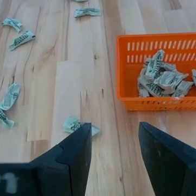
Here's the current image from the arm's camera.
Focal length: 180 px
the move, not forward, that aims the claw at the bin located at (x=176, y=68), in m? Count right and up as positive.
(+0.117, +0.003)
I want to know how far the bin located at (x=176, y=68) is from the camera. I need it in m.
0.296
